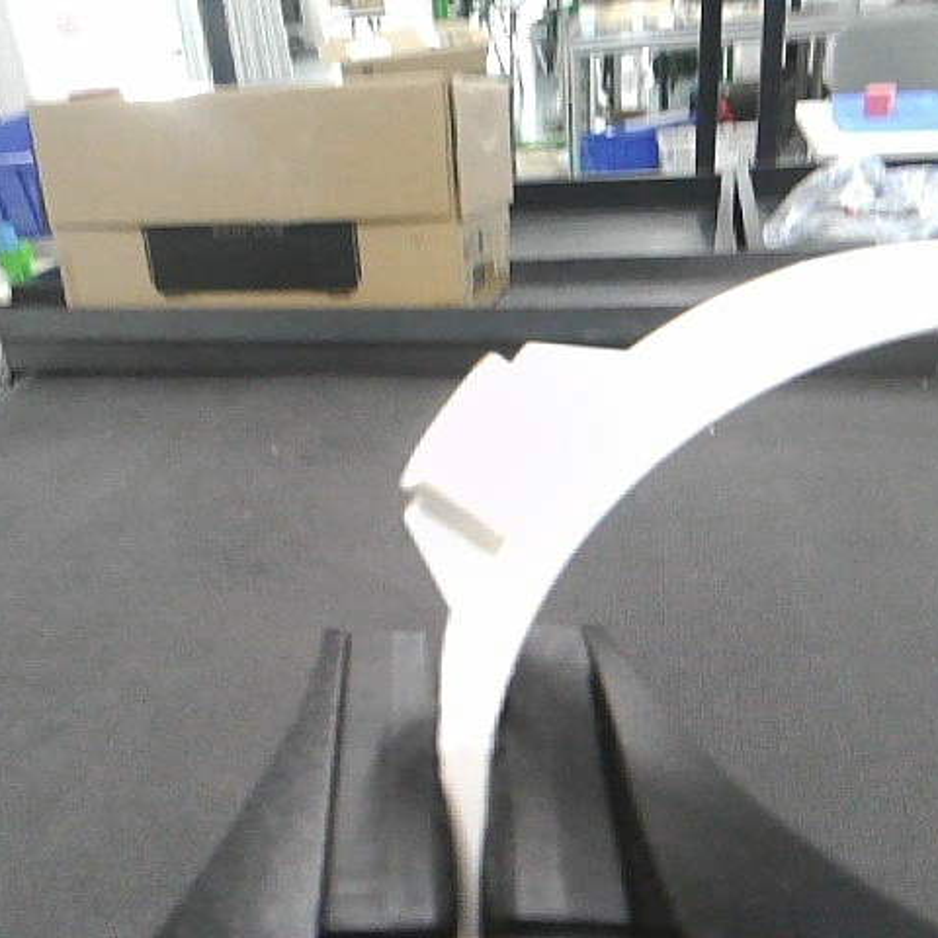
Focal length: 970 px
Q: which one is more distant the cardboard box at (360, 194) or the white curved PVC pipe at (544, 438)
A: the cardboard box
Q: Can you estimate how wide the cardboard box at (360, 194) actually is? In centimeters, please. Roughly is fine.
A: My estimate is 22 centimeters.
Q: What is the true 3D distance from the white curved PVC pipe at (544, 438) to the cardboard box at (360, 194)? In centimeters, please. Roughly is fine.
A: I'd say 91 centimeters.
